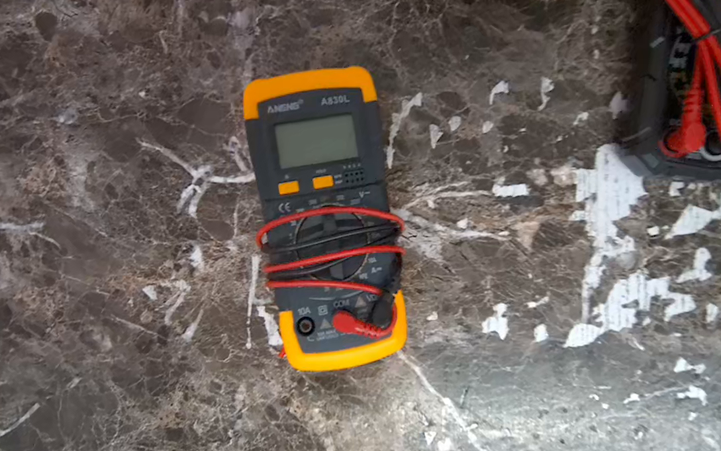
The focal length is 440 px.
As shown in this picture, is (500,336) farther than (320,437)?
No

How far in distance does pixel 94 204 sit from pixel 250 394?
0.154 metres

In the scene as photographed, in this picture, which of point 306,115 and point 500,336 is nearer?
point 306,115

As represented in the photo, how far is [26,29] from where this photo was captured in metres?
0.300

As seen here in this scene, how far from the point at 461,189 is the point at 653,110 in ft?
0.316

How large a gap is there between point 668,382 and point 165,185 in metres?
0.310

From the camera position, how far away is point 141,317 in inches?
11.54

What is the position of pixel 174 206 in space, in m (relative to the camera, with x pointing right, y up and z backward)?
(-0.117, 0.011, -0.285)

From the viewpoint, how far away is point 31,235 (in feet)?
1.007

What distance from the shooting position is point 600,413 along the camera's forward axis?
23.8 cm

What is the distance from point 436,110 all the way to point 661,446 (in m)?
0.211

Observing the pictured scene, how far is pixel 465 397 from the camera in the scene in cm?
25.3

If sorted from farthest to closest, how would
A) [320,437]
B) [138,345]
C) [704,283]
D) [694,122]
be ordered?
[138,345] → [320,437] → [704,283] → [694,122]

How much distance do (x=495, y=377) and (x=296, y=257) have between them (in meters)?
0.130

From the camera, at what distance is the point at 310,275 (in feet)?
0.716

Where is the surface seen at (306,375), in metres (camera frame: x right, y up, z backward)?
(-0.033, -0.087, -0.272)

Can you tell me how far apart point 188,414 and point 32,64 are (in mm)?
237

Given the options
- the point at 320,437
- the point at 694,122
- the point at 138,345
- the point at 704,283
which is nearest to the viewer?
the point at 694,122

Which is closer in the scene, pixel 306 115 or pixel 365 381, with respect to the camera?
pixel 306 115

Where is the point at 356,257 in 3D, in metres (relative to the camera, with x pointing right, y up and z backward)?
(-0.002, -0.015, -0.219)

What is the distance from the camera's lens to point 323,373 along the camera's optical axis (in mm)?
270

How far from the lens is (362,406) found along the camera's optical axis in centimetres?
26.6

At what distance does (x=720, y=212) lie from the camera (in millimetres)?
222
